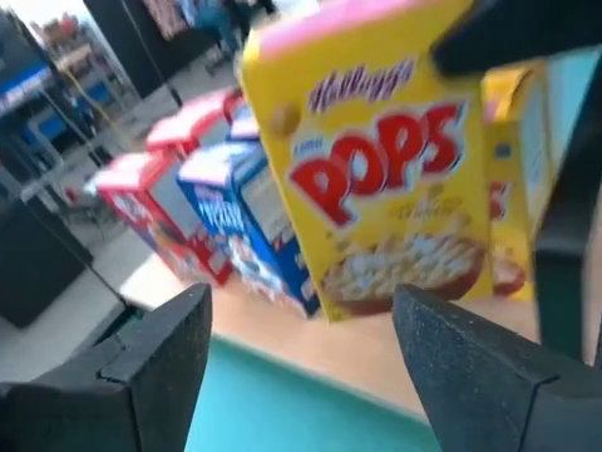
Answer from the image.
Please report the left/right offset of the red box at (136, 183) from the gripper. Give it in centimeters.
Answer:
10.8 cm to the left
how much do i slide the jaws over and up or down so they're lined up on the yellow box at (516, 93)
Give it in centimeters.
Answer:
9.9 cm to the right, 5.1 cm up
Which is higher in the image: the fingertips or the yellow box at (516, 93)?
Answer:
the yellow box at (516, 93)
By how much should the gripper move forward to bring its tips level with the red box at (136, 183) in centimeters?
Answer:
19.8 cm
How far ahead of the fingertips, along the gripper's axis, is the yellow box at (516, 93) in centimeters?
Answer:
9.1 cm
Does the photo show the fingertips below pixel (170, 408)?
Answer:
no
